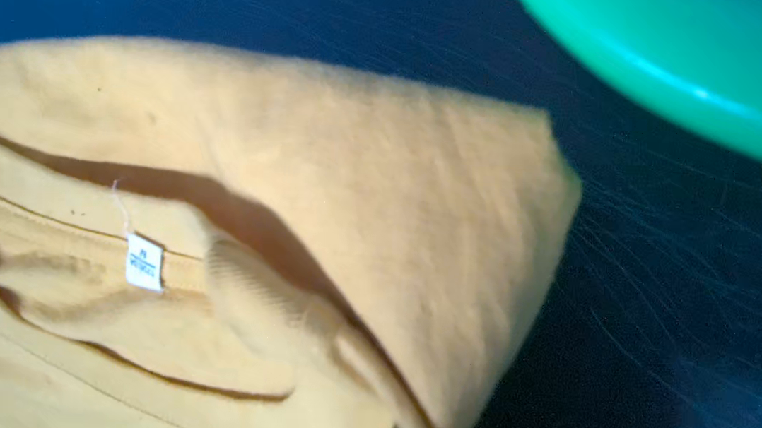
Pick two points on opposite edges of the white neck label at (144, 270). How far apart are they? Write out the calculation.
Physical size: about 1.9 cm
Opposite edges: (144, 237), (144, 289)
Size in pixels = 289 - 237 = 52 px
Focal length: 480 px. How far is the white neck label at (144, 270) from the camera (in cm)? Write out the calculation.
Distance = focal length * physical size / size in pixels = 480 * 1.9 / 52 = 17.5 cm
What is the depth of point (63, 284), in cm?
19.4
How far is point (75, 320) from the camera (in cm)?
19.1
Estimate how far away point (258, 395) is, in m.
0.155
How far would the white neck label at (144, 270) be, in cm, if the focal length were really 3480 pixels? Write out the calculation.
Distance = focal length * physical size / size in pixels = 3480 * 1.9 / 52 = 127.2 cm
